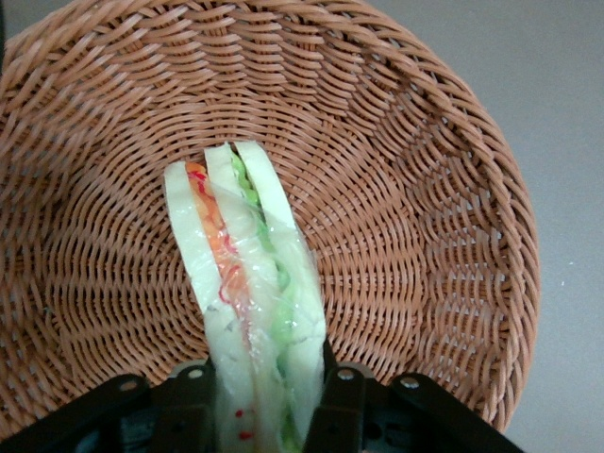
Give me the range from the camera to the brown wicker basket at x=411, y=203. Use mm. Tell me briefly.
Looks like 210 millimeters.

